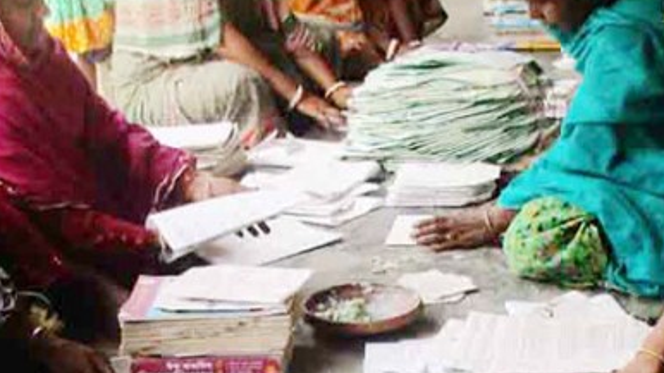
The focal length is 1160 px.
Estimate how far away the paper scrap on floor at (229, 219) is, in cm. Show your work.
Opposite edges: (161, 249), (294, 191)
True size ≈ 35.7 cm
Size in the image = √((294 - 161)² + (249 - 191)²) = 145 px
Depth = focal length × true size / size in the image = 1160 × 35.7 / 145 = 285.6 cm
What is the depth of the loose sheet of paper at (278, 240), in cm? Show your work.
Opposite edges: (198, 253), (341, 236)
True size ≈ 37.8 cm
Size in the image = √((341 - 198)² + (253 - 236)²) = 144 px
Depth = focal length × true size / size in the image = 1160 × 37.8 / 144 = 304.5 cm
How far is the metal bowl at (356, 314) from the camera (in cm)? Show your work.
Opposite edges: (303, 310), (424, 310)
True size ≈ 26.8 cm
Size in the image = 424 - 303 = 121 px
Depth = focal length × true size / size in the image = 1160 × 26.8 / 121 = 256.9 cm
